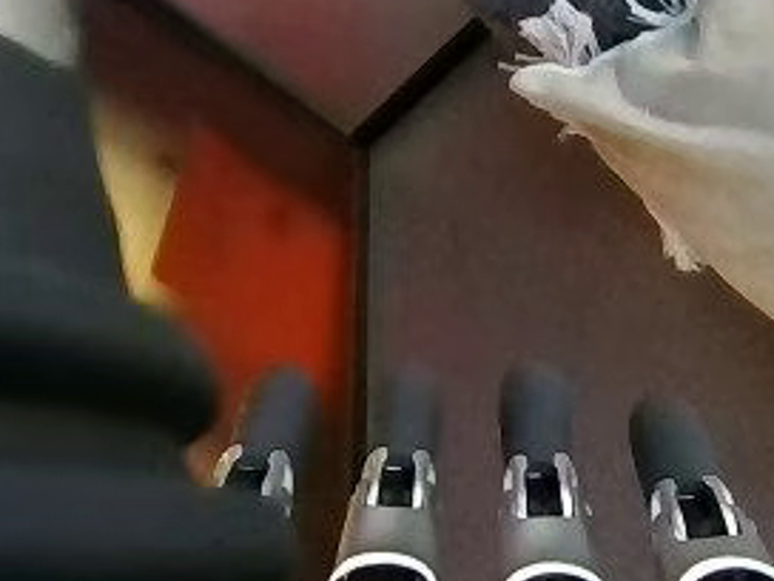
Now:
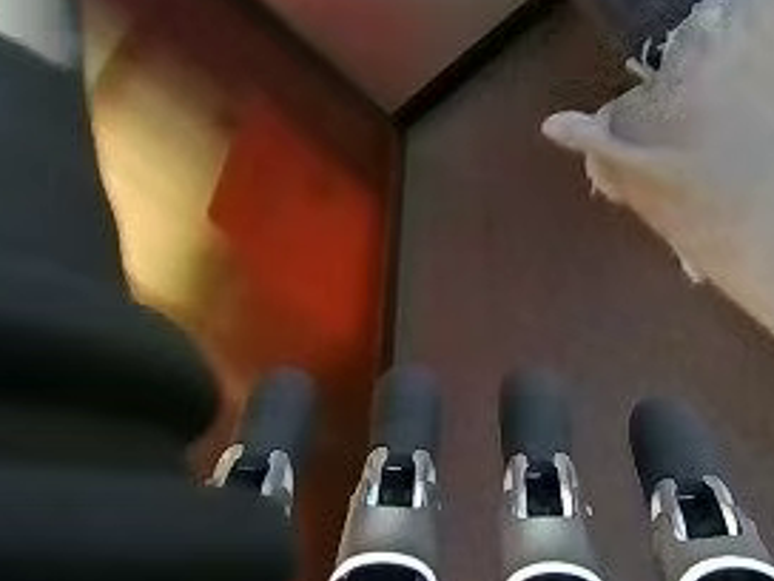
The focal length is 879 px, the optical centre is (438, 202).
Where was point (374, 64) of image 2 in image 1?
[326, 83]
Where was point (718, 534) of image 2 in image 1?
on the gripper
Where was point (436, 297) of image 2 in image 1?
[406, 340]
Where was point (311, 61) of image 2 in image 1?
[259, 84]
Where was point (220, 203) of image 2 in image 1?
[165, 254]
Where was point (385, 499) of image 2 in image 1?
on the gripper
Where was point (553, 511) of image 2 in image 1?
on the gripper
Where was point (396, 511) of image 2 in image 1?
on the gripper
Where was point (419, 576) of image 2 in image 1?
on the gripper
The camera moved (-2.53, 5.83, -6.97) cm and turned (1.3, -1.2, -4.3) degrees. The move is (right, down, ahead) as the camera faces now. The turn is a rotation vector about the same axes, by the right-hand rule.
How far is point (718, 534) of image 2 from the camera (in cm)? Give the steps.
Same point in image 1: it moves with the camera, so can't triangulate
Estimated depth ≈ 12.4 cm
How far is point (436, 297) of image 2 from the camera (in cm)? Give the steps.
Same point in image 1: (406, 340)
Lens distortion: small
Corrected for the turn = (406, 340) rotated by (-1.3, 1.2, 4.3) degrees = (413, 358)
Parallax in y = 358 - 297 = 61 px
Pixels from centre = 358 - 202 = 156 px
Depth = (focal length × move down - pixels from centre × move ahead) / parallax = (879 × 5.83 - 156 × (-6.97)) / 61 = (5124.57 - (-1087.32)) / 61 = 6211.89 / 61 = 101.8 cm
